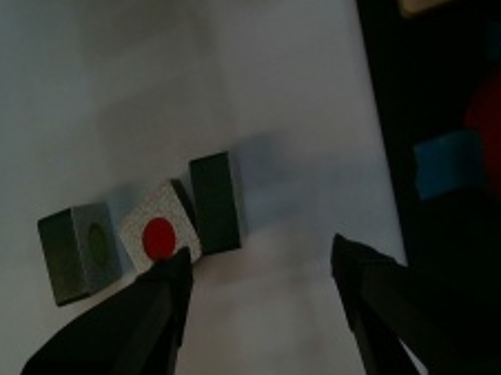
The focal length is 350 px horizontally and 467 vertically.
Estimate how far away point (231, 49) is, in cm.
20.9
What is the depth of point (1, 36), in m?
0.22
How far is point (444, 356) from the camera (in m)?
0.08
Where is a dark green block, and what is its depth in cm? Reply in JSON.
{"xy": [216, 178], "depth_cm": 18.2}
